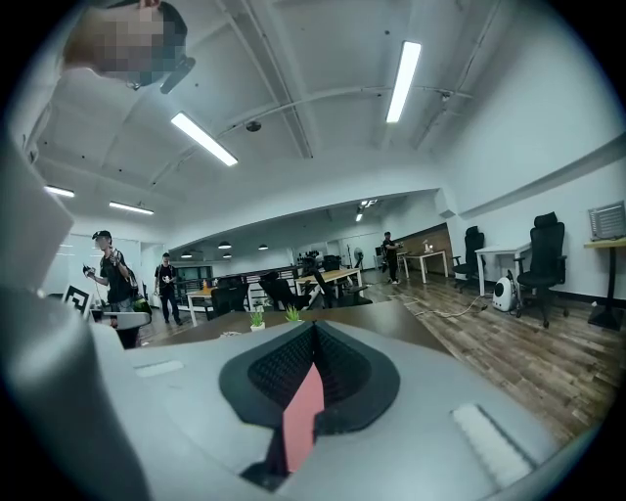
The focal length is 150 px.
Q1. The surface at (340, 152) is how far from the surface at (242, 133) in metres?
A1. ~2.00m

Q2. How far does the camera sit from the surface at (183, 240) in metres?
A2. ~3.49m

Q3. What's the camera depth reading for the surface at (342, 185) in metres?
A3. ~2.80m

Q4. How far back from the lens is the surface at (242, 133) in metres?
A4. ~2.08m

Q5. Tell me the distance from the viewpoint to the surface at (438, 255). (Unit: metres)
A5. ~3.20m

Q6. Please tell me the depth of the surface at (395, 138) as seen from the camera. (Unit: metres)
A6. ~2.41m

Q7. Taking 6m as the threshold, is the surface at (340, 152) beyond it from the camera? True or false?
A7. False

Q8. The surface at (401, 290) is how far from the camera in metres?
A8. ~3.09m

